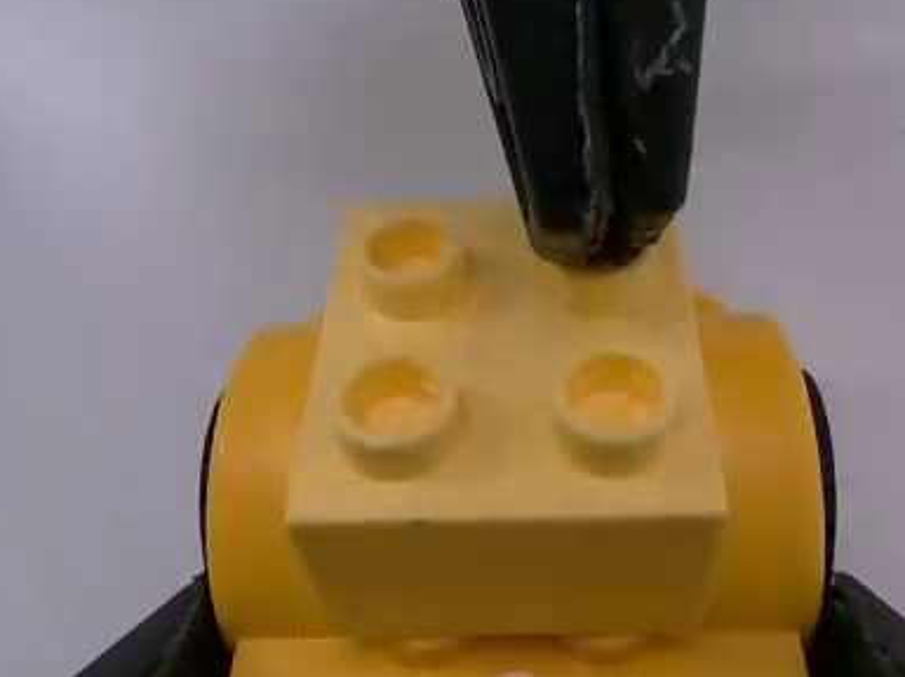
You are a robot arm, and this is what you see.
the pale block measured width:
3 cm
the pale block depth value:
7 cm
